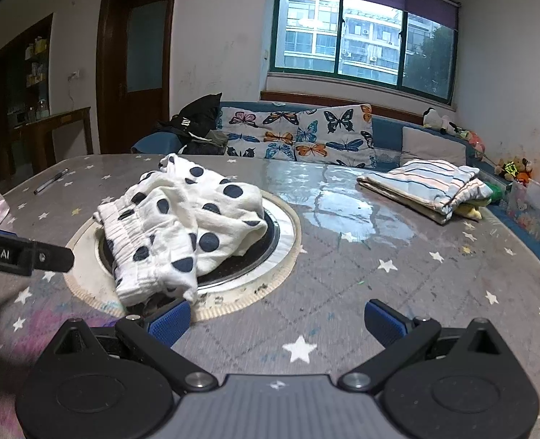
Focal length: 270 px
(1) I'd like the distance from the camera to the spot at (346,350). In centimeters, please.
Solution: 18 cm
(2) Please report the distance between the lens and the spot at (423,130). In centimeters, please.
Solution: 176 cm
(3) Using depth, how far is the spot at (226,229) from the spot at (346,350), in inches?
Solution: 6 in
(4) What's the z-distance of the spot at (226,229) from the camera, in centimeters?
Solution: 27 cm
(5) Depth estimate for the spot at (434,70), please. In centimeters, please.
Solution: 220 cm
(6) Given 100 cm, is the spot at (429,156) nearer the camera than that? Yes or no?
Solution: no
